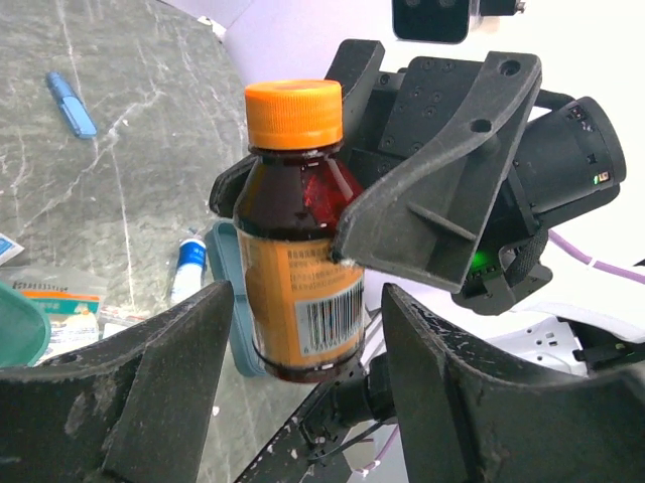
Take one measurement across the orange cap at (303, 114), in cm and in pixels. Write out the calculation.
Real size ≈ 2.7 cm
Edge pixels: (247, 117), (341, 113)
Apparent size = √((341 - 247)² + (117 - 113)²) = 94 px
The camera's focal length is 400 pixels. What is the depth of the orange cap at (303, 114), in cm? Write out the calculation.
Depth = focal length × real size / apparent size = 400 × 2.7 / 94 = 11.5 cm
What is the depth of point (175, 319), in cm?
10.3
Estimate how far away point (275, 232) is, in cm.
11.2
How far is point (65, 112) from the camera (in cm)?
44.7
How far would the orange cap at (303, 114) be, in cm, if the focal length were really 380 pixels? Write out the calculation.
Depth = focal length × real size / apparent size = 380 × 2.7 / 94 = 10.9 cm
